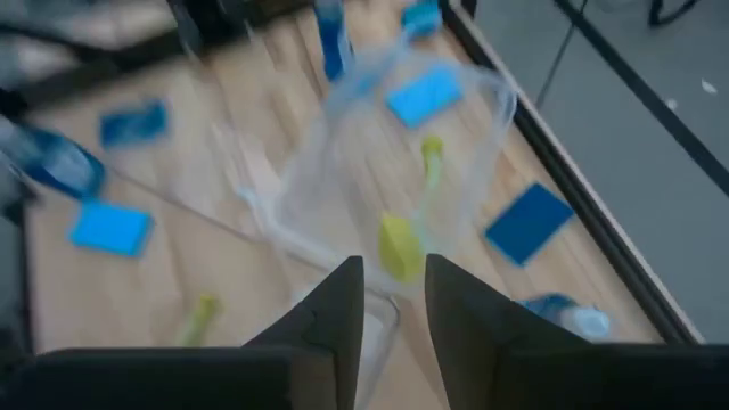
When pixel column 146, row 123 and pixel column 693, row 75 are compared by distance to the camera, the closer is pixel column 146, row 123.
The distance from the camera to pixel column 517, row 129 is 537mm.
Of the two, pixel column 545, row 32 and pixel column 272, row 87, the one nearest the camera is pixel column 272, row 87.
